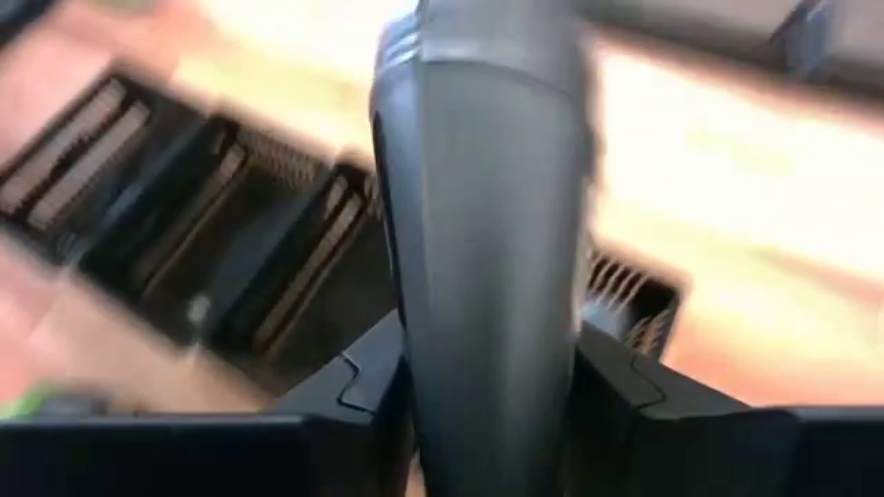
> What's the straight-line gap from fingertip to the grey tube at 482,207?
57 mm
